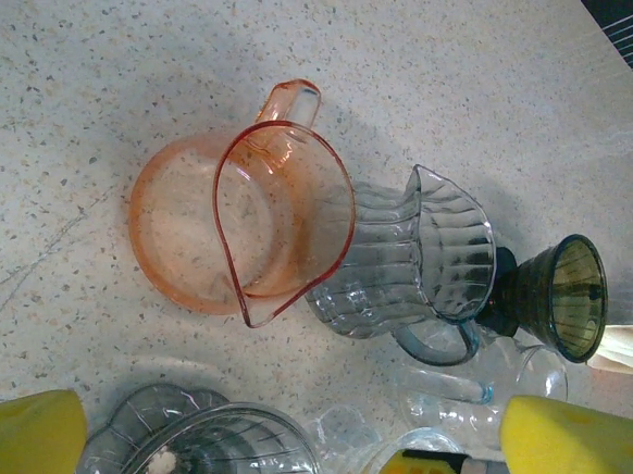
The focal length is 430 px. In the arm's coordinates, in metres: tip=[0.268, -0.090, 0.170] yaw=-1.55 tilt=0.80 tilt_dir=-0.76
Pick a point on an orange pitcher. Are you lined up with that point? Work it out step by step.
Orange pitcher: at (241, 223)
Spot straight below the gripper: (116, 339)
Error right in the picture ≈ 0.073 m
Error up in the picture ≈ 0.068 m
Picture right, in the arm's axes = (cos(yaw), sin(yaw)) = (cos(-1.55), sin(-1.55)) = (0.021, -1.000)
Picture up, in the arm's axes = (-sin(yaw), cos(yaw)) = (1.000, 0.021)
Move = error right × picture right + error up × picture up = 0.073 × (0.021, -1.000) + 0.068 × (1.000, 0.021) = (0.070, -0.072) m
New position = tip + move = (0.268, -0.090) + (0.070, -0.072) = (0.338, -0.162) m
Length of the move = √(0.070² + (-0.072)²) = 0.100 m
Lined up (within 0.02 m)? 0.100 ≥ 0.02, so no
